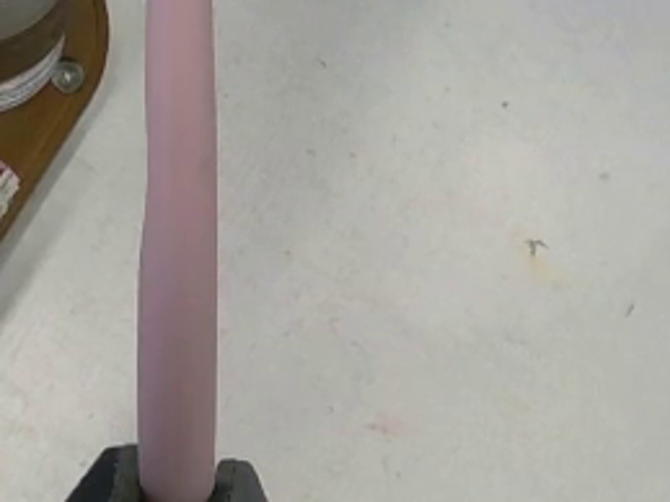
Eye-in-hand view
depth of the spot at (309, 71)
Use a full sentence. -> The picture puts the spot at (309, 71) at a depth of 42.3 cm.
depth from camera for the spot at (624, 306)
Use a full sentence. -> Relative to the camera, the spot at (624, 306) sits at a depth of 44.6 cm.
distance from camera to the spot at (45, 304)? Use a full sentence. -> The range from the camera to the spot at (45, 304) is 37.1 cm.
